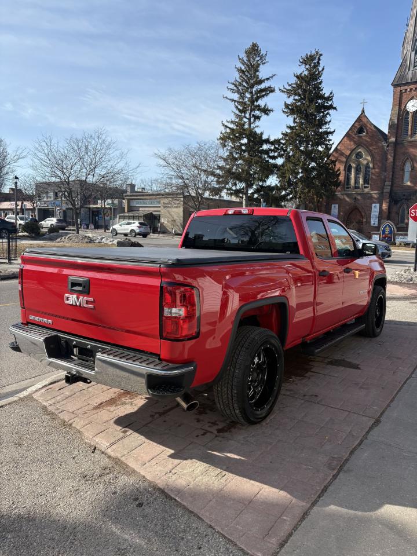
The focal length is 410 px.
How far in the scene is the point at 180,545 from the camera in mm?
2201

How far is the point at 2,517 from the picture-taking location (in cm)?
243

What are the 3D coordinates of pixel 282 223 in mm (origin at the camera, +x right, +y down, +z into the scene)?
(820, -596, 4547)

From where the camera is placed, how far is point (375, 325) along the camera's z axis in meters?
6.41

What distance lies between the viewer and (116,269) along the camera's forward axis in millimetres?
2969

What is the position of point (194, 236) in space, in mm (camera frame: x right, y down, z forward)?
(-172, -530, 5211)

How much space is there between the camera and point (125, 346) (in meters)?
3.01

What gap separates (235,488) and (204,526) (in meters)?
0.40

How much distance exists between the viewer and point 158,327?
9.07 feet

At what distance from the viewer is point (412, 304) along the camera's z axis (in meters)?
9.26

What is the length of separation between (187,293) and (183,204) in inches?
1927

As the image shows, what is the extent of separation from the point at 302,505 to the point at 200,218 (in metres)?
3.53

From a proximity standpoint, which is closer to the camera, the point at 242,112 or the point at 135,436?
the point at 135,436

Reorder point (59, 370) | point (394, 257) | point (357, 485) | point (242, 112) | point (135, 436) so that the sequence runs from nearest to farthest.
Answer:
point (357, 485) < point (135, 436) < point (59, 370) < point (394, 257) < point (242, 112)

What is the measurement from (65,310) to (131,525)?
67.3 inches

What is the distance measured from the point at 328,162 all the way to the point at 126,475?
43818 millimetres

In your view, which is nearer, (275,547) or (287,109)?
(275,547)

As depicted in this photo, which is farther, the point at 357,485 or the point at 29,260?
the point at 29,260

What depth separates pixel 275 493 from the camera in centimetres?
264

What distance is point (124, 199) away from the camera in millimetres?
62969

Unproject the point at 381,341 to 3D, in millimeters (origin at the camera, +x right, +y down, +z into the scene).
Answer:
(2667, 975, 6348)

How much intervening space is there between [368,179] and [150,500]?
1924 inches

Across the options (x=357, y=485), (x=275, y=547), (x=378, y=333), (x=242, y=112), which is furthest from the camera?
(x=242, y=112)
